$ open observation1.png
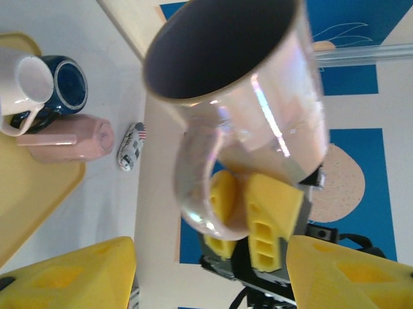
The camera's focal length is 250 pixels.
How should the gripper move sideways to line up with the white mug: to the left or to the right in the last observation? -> left
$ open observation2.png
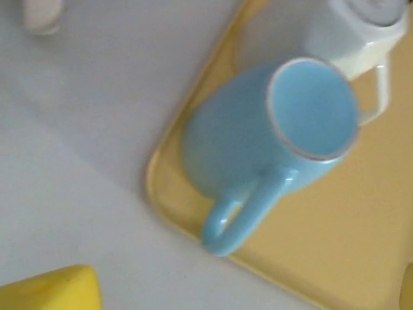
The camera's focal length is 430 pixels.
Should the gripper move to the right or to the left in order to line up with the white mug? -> right
